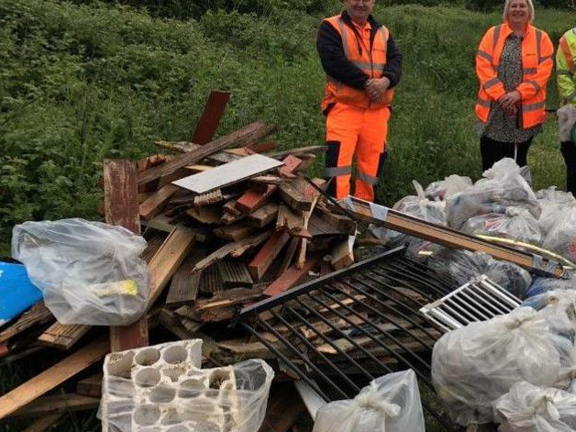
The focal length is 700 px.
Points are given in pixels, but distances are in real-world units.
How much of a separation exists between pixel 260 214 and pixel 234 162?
20.0 inches

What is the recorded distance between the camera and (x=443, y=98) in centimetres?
1049

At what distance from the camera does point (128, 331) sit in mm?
3295

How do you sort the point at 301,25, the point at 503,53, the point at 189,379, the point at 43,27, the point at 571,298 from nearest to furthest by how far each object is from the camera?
the point at 189,379 < the point at 571,298 < the point at 503,53 < the point at 43,27 < the point at 301,25

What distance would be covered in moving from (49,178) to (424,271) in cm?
260

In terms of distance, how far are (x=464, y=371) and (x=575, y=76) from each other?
12.9ft

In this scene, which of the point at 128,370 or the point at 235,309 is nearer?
the point at 128,370

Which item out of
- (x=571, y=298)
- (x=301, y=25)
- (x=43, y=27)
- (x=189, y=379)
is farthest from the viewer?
(x=301, y=25)

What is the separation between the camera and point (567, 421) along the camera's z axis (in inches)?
113

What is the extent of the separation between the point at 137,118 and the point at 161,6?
7462 mm

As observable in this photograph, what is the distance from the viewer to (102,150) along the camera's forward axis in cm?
525

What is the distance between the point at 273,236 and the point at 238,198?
302 mm

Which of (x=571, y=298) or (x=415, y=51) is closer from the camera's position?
(x=571, y=298)

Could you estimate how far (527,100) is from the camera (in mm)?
5777

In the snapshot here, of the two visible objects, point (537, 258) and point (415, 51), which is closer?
point (537, 258)

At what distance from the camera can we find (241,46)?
10.3 meters

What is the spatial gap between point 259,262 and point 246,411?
1224 mm

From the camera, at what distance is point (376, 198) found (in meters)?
6.26

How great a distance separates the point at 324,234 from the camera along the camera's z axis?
13.8 ft

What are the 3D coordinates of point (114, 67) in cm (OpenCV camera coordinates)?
(-183, -156, 725)

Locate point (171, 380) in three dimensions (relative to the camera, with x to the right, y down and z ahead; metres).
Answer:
(-0.49, 0.70, 2.93)

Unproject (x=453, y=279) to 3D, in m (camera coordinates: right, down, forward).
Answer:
(1.01, 0.39, 4.34)

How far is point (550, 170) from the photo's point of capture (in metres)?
7.70
